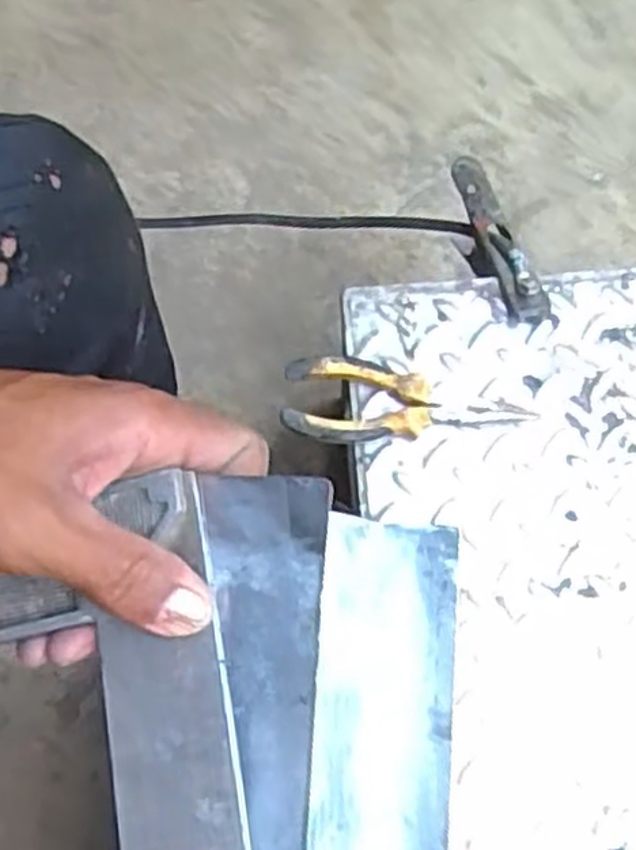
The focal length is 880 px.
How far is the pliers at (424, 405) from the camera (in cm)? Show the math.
Opposite edges: (288, 373), (537, 416)
Physical size across the line of sight ≈ 16.0 cm
Size in the image = √((537 − 288)² + (416 − 373)²) = 253 px
Depth = focal length × physical size ÷ size in the image = 880 × 16.0 ÷ 253 = 55.7 cm
